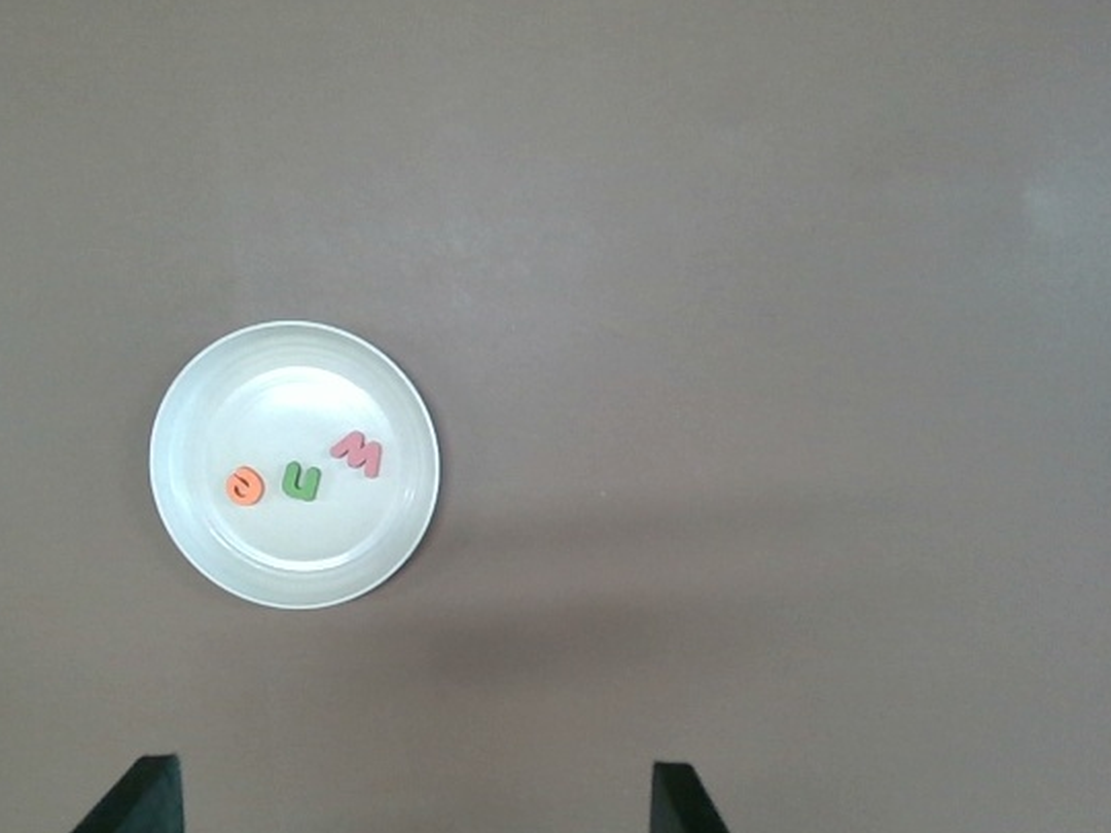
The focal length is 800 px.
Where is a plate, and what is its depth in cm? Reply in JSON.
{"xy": [295, 449], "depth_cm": 56.0}
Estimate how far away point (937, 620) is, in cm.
56.8
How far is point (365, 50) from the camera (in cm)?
52.8
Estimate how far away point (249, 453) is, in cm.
56.1
